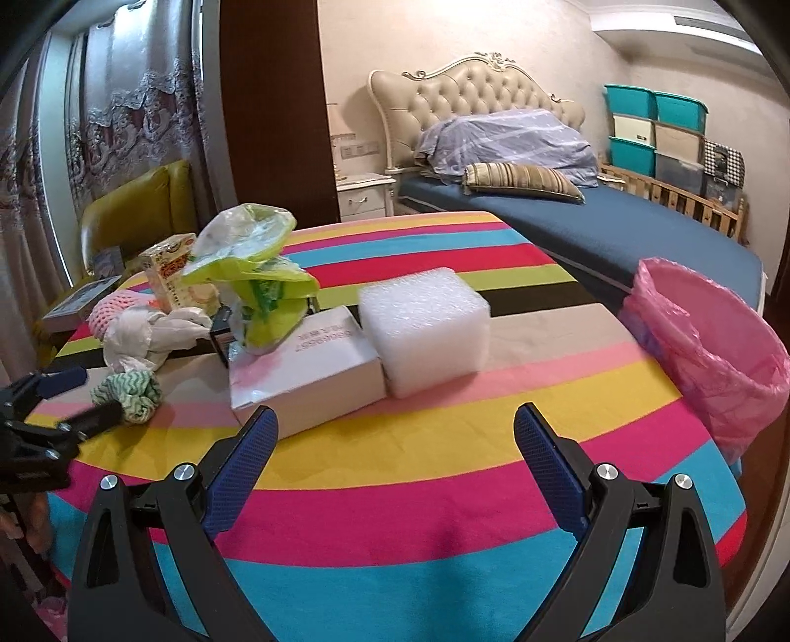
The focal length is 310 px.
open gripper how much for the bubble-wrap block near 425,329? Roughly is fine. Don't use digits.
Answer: Seven centimetres.
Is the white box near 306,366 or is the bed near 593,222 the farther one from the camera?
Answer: The bed.
